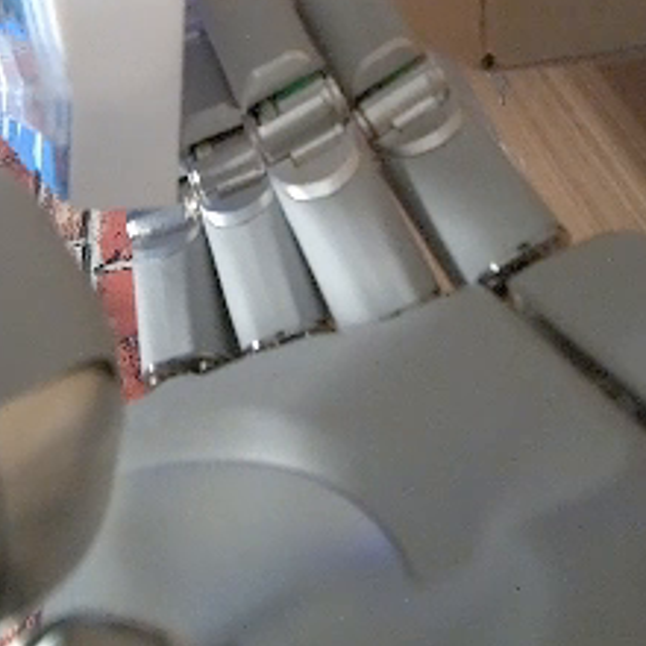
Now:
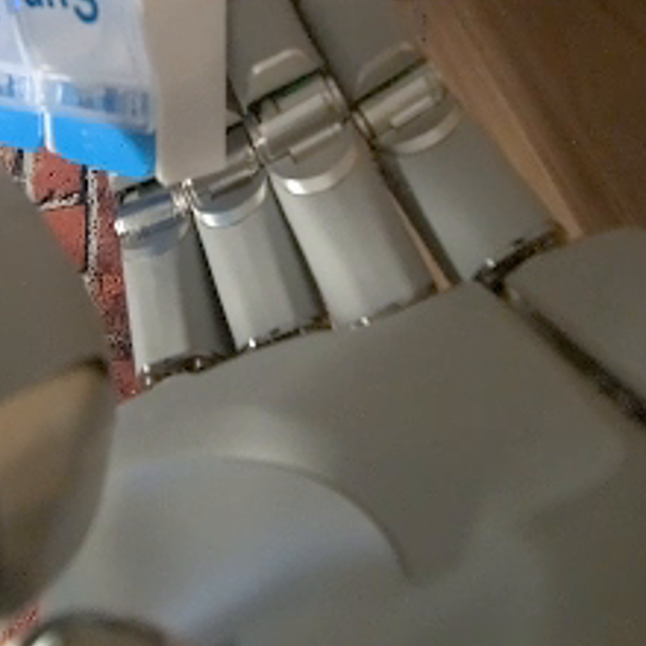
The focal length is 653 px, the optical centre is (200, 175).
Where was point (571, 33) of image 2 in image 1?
out of view
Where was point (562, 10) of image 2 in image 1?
out of view
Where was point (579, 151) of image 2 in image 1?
out of view
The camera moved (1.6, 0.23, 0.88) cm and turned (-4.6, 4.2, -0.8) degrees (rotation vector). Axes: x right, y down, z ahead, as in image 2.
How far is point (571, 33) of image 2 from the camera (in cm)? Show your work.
In image 1: out of view, so can't triangulate
Estimated depth ≈ 18.7 cm
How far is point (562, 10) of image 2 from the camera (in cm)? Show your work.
In image 1: out of view, so can't triangulate
Estimated depth ≈ 18.9 cm
